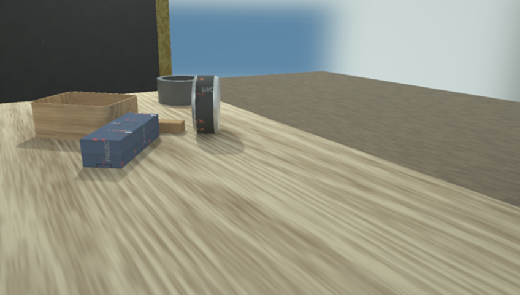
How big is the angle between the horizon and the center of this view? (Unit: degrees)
17
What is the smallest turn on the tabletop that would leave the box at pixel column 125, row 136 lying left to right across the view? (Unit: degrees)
86
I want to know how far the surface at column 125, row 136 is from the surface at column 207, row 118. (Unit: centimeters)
13.0
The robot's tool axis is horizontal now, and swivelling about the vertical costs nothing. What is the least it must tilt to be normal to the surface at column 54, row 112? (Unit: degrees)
0
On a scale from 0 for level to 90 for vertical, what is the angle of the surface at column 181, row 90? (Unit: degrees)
90
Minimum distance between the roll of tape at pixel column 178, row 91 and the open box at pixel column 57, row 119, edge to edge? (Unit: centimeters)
16.3
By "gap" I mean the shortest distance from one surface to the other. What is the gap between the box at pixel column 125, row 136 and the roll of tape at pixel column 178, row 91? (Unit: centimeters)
21.6
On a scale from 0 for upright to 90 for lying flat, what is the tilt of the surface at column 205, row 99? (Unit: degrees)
20
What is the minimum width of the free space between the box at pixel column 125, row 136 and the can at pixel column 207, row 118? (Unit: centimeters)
5.0
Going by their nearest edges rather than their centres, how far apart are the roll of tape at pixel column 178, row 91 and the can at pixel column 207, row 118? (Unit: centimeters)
16.5
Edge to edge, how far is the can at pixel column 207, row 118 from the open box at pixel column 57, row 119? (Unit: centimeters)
9.1
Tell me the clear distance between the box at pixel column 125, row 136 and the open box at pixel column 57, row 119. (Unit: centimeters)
0.6
